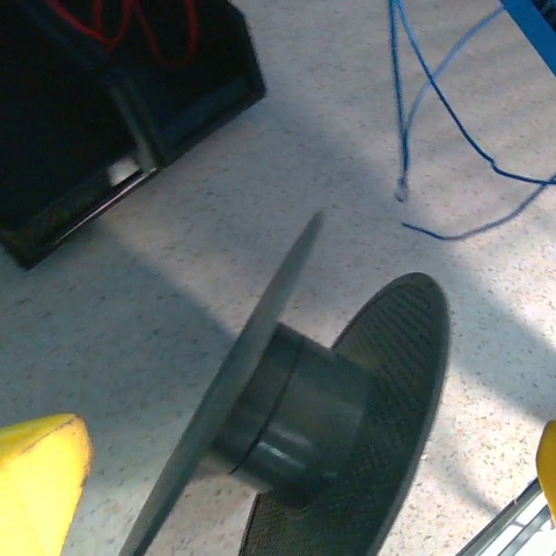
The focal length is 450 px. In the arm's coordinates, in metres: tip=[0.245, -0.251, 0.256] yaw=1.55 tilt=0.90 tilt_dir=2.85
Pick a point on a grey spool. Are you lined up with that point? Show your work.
Grey spool: pixel (322, 428)
Where the gripper would land, going straight down: (228, 449)
Offset right in the picture ≈ 0.039 m
Offset up in the picture ≈ 0.010 m
Picture right, in the arm's axes = (cos(yaw), sin(yaw)) = (cos(1.55), sin(1.55)) = (0.021, 1.000)
Picture up, in the arm's axes = (-sin(yaw), cos(yaw)) = (-1.000, 0.021)
Move = offset right × picture right + offset up × picture up = 0.039 × (0.021, 1.000) + 0.010 × (-1.000, 0.021) = (-0.009, 0.039) m
New position = tip + move = (0.245, -0.251) + (-0.009, 0.039) = (0.236, -0.212) m
Distance to move = √((-0.009)² + 0.039²) = 0.040 m
Lined up (within 0.02 m)? 0.040 ≥ 0.02, so no
